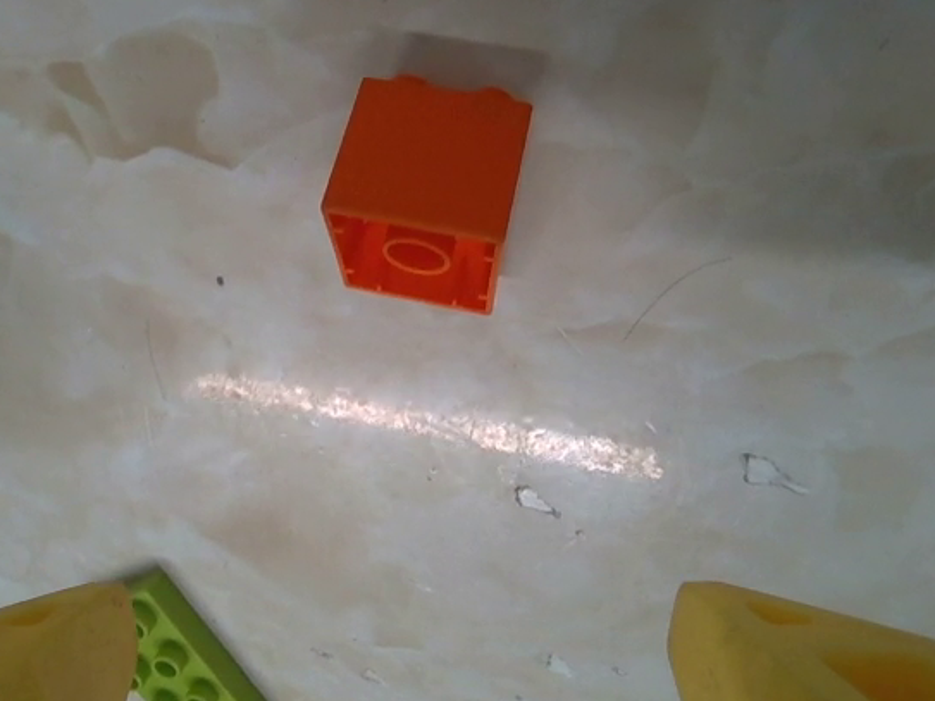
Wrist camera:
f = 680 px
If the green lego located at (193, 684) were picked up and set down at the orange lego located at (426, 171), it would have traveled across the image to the right.
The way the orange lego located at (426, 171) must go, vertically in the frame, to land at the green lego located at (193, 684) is down.
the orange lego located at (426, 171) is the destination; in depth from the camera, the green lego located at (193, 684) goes closer
